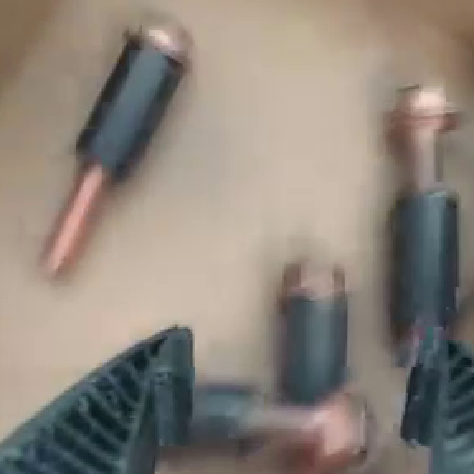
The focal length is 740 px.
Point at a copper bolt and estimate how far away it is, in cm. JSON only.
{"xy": [423, 113], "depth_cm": 20.9}
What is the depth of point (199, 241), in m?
0.21
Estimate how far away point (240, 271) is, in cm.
21.0
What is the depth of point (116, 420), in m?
0.10
